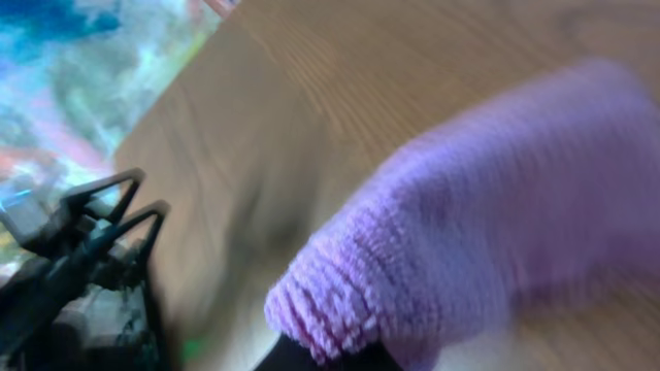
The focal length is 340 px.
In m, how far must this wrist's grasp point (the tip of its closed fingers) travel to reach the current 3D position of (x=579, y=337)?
0.251

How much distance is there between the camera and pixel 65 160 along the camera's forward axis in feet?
3.407

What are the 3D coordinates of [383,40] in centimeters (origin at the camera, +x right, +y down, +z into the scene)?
(7.7, -19.6, 45.7)

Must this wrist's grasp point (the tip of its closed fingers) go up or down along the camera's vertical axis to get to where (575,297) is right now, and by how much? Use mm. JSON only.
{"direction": "down", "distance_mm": 52}

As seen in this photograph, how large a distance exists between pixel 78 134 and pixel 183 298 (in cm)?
82.0

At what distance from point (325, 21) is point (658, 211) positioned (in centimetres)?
48.2

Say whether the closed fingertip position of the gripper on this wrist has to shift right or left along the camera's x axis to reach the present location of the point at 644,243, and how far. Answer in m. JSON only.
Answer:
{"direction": "right", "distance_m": 0.231}

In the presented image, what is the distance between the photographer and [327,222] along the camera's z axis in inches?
15.78

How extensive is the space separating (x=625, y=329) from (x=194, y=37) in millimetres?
1109

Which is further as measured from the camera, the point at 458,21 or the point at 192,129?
the point at 192,129

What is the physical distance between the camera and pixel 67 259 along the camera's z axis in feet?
1.017

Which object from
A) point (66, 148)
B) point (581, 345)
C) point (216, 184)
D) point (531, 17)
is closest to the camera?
point (581, 345)

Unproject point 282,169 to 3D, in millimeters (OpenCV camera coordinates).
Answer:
(-64, -20, 475)

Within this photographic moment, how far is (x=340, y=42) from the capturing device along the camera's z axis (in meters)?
0.505

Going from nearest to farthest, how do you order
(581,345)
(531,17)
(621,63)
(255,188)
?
1. (581,345)
2. (621,63)
3. (531,17)
4. (255,188)

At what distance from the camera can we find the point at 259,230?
0.457 metres

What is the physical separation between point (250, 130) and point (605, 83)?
17.77 inches

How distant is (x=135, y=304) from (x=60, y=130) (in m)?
0.770

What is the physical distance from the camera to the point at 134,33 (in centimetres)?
92.9

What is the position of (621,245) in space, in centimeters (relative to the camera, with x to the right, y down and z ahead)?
(21.9, 4.6, 24.7)

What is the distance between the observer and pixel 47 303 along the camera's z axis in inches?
12.31

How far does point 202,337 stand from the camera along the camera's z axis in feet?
1.455

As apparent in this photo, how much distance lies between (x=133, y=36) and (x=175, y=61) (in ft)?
0.401

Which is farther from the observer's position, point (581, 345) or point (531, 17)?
point (531, 17)

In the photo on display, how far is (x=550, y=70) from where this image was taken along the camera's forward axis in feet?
1.061

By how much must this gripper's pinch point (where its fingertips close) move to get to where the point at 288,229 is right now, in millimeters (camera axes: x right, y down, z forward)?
(-50, 24, 335)

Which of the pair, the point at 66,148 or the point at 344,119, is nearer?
the point at 344,119
